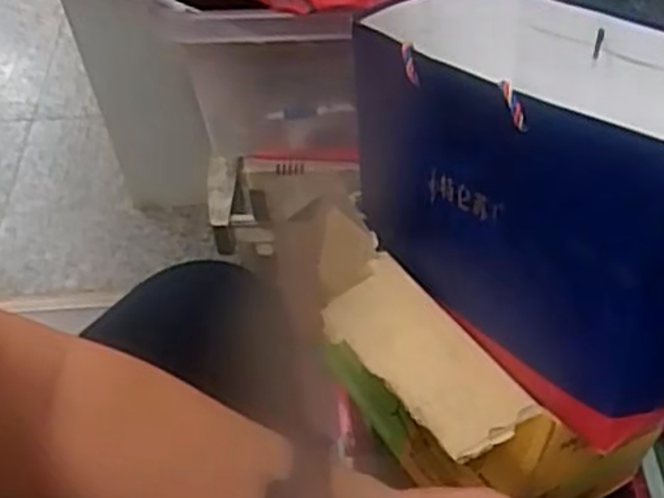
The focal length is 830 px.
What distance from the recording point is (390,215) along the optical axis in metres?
0.635

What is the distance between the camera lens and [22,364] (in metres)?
0.370

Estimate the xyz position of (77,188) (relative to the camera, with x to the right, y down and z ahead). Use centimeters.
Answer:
(-39.0, -9.2, 132.3)

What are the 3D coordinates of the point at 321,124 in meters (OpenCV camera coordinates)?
(-0.010, -0.128, 0.866)

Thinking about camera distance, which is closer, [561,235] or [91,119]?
[561,235]

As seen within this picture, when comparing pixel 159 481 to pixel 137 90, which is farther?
pixel 137 90

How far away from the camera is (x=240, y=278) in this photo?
0.651 meters

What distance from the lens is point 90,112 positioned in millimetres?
1458

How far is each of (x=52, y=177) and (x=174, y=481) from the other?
102.4cm

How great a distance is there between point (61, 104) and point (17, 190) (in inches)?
7.63

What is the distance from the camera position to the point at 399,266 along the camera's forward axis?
629 mm

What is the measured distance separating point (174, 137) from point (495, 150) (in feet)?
2.241

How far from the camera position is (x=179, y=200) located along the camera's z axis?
49.75 inches

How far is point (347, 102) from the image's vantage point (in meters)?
0.840

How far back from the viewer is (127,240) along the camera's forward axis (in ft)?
4.129

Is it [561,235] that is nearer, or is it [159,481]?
[159,481]

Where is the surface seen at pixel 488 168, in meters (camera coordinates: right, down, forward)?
(0.098, -0.050, 0.515)

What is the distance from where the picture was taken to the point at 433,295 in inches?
23.94

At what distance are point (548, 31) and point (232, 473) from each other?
1.385 ft

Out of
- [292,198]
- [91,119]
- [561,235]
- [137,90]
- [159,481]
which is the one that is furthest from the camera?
[91,119]

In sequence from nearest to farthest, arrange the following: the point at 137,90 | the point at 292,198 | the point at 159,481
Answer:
the point at 159,481, the point at 292,198, the point at 137,90

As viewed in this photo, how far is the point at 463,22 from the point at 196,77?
0.287m

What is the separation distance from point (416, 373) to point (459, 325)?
5.5cm
